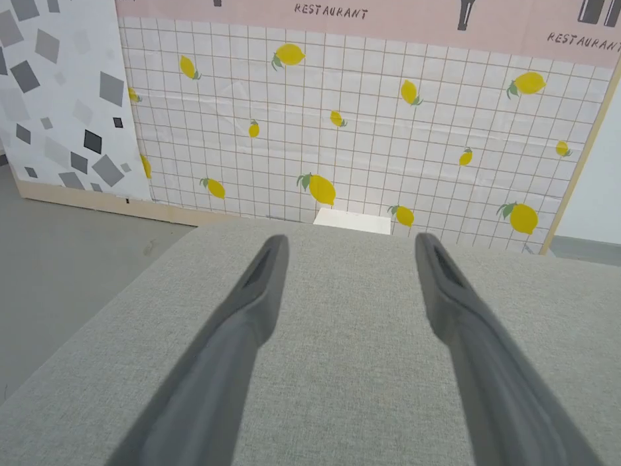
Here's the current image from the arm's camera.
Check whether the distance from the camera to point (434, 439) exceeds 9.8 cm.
yep
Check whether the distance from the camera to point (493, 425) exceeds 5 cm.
yep
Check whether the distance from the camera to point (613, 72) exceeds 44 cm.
yep
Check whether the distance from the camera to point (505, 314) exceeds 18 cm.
yep
